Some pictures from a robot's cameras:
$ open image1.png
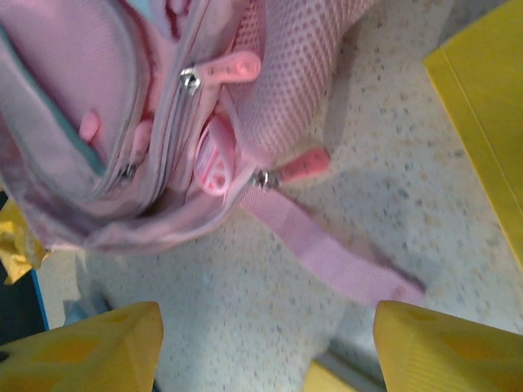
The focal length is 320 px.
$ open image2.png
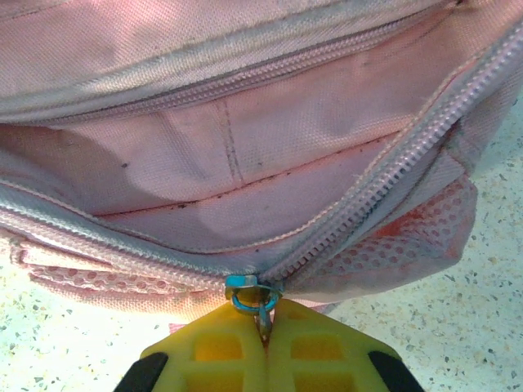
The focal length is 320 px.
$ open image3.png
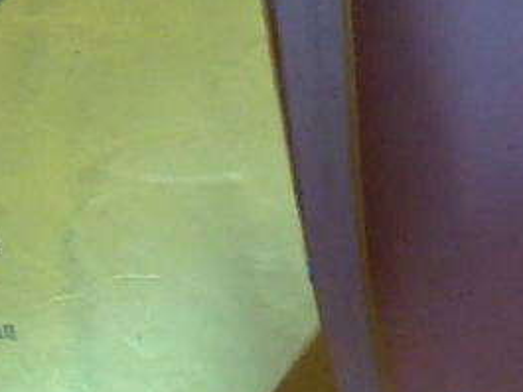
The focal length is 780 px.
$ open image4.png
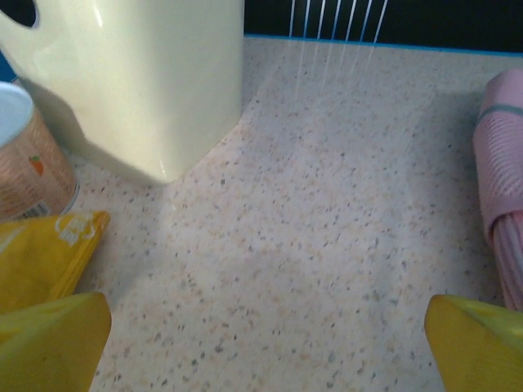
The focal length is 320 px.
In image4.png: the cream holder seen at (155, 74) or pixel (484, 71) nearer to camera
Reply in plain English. Between the cream holder seen at (155, 74) and pixel (484, 71), the one closer to the camera is the cream holder seen at (155, 74).
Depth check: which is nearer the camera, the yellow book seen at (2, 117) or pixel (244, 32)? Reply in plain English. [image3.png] Of the yellow book seen at (2, 117) and pixel (244, 32), the shallower in depth is pixel (244, 32).
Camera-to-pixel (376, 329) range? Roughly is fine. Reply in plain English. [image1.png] Pixel (376, 329) appears at a camera distance of 9 centimeters.
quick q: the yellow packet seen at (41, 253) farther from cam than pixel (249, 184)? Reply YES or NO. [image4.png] NO
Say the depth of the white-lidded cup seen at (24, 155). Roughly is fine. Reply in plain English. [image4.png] The white-lidded cup seen at (24, 155) sits 17 centimeters from the camera.
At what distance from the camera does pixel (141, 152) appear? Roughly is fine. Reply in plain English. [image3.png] Relative to the camera, pixel (141, 152) sits at a depth of 10 centimeters.
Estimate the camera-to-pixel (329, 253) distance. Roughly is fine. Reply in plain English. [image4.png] The estimated depth of pixel (329, 253) from the camera is 19 centimeters.
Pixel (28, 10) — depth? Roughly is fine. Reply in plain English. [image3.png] Along the camera's viewing axis, pixel (28, 10) is 11 centimeters out.
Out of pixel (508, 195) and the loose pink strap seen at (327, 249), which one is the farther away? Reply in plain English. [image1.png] Of pixel (508, 195) and the loose pink strap seen at (327, 249), the more distant from the viewpoint is the loose pink strap seen at (327, 249).
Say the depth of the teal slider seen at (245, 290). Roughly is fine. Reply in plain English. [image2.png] Looking through the camera, the teal slider seen at (245, 290) is about 8 centimeters away.
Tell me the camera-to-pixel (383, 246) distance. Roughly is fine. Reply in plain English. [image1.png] Measured from the camera, pixel (383, 246) is 16 centimeters away.
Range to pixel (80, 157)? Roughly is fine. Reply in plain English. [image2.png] The camera sees pixel (80, 157) at a depth of 10 centimeters.
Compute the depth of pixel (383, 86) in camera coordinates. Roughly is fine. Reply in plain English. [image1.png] From the lens, pixel (383, 86) is about 15 centimeters away.
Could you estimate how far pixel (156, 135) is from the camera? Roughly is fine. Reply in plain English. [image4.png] Measured from the camera, pixel (156, 135) is 19 centimeters away.
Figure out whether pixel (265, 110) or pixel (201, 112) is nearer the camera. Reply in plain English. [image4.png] Depth-wise, of pixel (201, 112) and pixel (265, 110), the nearer is pixel (201, 112).
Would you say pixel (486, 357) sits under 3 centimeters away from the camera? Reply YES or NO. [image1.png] NO
